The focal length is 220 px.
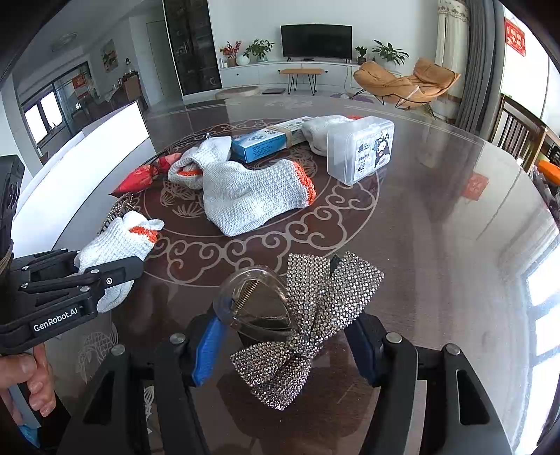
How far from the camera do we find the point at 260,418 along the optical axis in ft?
0.325

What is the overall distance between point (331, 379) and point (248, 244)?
0.124 m

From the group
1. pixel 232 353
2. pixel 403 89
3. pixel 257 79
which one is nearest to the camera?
pixel 232 353

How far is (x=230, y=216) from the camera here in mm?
170

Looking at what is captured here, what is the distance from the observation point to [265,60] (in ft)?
6.978

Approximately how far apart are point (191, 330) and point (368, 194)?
20.4 centimetres

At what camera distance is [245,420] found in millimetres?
98

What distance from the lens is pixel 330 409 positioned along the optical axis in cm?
10.0

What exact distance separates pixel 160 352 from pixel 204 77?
11.874 ft

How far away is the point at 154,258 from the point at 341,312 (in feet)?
0.579

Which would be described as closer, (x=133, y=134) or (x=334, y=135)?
(x=334, y=135)

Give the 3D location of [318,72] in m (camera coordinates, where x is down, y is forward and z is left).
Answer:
(-1.909, 1.877, -0.400)

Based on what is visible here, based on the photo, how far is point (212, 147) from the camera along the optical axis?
8.80 inches

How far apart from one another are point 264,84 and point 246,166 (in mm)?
2861

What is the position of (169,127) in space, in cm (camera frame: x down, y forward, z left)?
(-27.1, 41.7, 27.3)

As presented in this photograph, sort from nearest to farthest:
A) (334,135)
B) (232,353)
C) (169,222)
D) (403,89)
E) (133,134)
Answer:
(232,353) → (334,135) → (169,222) → (133,134) → (403,89)

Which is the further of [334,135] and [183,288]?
[334,135]

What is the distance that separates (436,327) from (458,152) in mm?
350

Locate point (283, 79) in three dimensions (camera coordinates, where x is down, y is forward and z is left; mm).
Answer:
(-2054, 2205, -2)

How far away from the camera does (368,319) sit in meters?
0.088

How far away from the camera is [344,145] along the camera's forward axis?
0.184 m

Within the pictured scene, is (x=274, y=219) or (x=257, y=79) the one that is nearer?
(x=274, y=219)

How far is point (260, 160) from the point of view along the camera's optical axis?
26.4 centimetres
